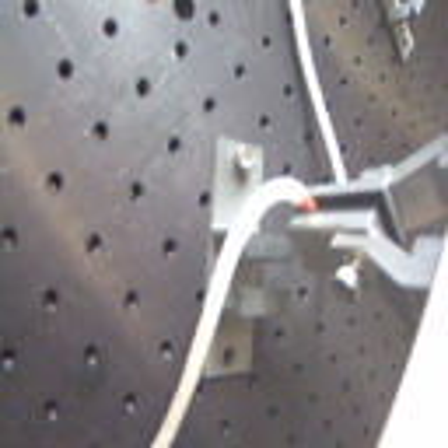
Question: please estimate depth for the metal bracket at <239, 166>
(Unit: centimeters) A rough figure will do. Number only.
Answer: 17

